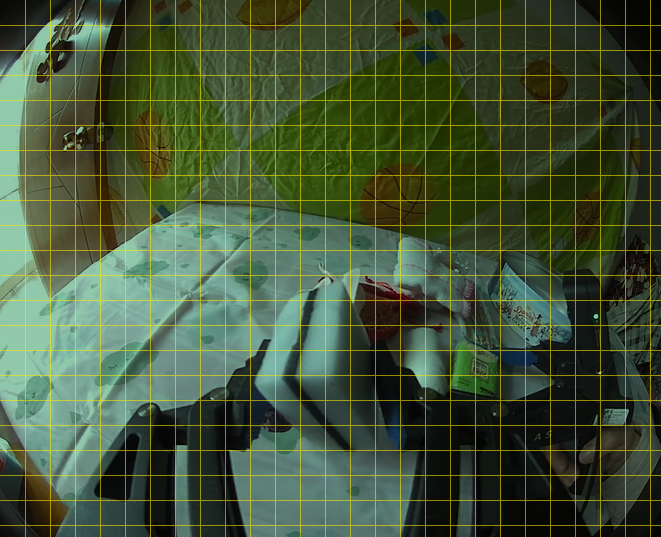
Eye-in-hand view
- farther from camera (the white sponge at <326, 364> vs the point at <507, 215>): point at <507, 215>
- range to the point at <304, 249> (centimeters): 39.2
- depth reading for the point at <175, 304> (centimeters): 23.4
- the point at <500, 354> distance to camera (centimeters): 22.0
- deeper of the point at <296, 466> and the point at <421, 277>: point at <421, 277>
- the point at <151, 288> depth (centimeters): 24.6
